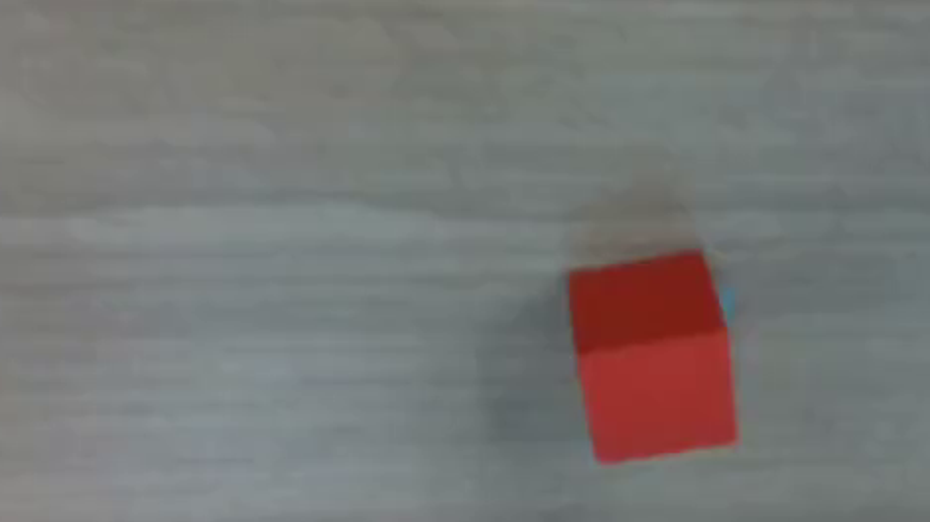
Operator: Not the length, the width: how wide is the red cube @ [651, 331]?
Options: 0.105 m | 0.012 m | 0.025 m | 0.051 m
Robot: 0.025 m
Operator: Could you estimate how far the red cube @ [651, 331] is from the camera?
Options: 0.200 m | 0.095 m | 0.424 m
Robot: 0.200 m
